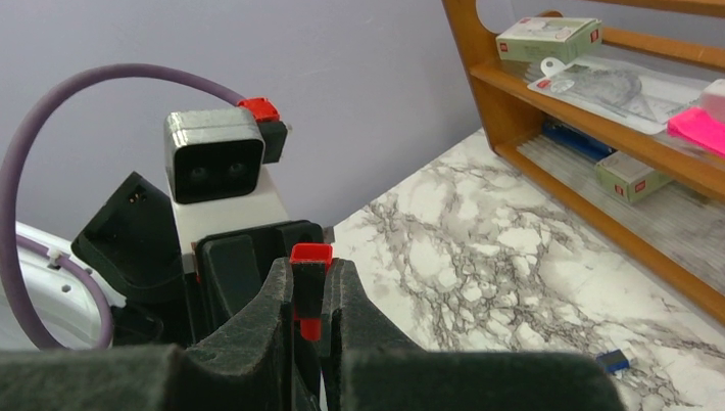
Q1. What is the distance between the camera and point (649, 295)? A rough figure will do.
A1. 44cm

Q2. What depth does the camera see point (151, 240) at? A rough figure will do.
A2. 26cm

Q3. How far off is point (508, 196) from whoever took this picture? A rough figure will do.
A3. 64cm

Q4. dist point (151, 240) to point (649, 295)? A rough figure will do.
A4. 45cm

Q5. Give me the depth of point (307, 103). A rough figure will do.
A5. 71cm

Q6. Give the depth of point (310, 73) relative to the camera. A rough figure will do.
A6. 70cm

Q7. How far does point (710, 78) lie from the point of view of this shot? A rough figure will do.
A7. 42cm

